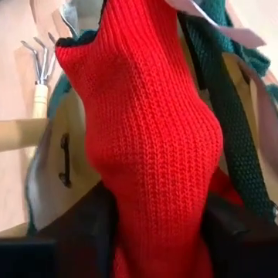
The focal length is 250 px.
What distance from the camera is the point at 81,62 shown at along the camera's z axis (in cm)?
8.8

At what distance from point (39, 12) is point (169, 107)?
350 millimetres

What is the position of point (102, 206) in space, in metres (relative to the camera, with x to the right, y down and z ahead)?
(-0.011, 0.020, 0.072)

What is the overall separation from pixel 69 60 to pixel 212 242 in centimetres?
7.6

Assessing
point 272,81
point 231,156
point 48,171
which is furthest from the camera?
point 272,81

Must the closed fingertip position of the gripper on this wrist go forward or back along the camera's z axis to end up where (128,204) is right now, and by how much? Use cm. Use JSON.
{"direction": "back", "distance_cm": 3.3}

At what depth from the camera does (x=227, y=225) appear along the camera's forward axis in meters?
0.063

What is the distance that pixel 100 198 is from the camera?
0.257 feet

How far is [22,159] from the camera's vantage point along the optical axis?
301mm

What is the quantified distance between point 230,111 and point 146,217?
51 millimetres

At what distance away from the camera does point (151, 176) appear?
0.233ft

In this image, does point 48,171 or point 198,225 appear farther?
point 48,171

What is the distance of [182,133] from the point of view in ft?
0.237

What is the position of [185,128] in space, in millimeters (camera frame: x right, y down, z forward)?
(13, -3, 73)

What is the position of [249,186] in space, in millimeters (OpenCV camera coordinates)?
(39, 17, 91)

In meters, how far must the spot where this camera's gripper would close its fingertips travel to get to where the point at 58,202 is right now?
0.045

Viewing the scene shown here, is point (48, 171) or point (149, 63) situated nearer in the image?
point (149, 63)

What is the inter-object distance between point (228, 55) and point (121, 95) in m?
0.047

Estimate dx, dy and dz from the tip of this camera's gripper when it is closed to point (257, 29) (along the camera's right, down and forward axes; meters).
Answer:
(0.108, -0.124, 0.134)

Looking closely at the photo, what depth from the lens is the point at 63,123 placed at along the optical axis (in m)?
0.125

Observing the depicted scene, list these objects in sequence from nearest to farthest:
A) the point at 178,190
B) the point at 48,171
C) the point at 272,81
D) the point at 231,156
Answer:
the point at 178,190 < the point at 231,156 < the point at 48,171 < the point at 272,81

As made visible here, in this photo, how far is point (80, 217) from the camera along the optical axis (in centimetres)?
6.5

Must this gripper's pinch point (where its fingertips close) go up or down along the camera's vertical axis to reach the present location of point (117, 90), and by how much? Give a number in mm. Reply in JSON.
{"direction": "up", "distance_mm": 34}

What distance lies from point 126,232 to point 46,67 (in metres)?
0.293

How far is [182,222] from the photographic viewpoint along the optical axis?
72mm

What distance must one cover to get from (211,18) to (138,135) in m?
0.057
